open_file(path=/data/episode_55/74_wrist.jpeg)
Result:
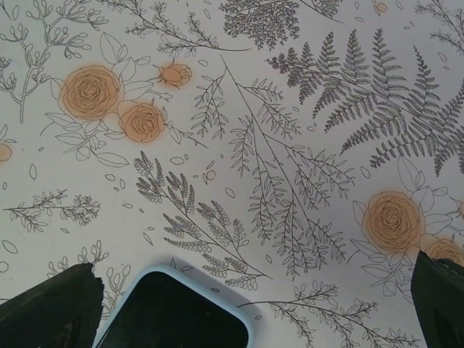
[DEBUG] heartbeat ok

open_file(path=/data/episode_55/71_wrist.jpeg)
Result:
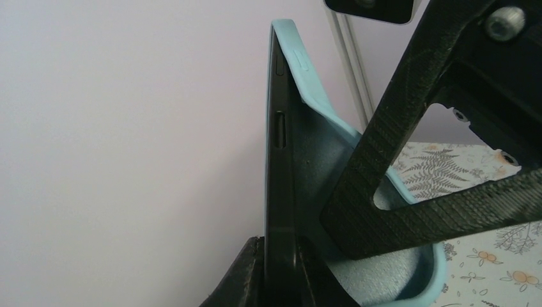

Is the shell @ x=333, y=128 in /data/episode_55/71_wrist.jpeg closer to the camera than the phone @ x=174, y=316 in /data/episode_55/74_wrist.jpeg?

Yes

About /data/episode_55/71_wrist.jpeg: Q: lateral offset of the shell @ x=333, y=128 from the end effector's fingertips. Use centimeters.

right by 1.8

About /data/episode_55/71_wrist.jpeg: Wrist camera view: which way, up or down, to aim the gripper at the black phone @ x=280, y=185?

up

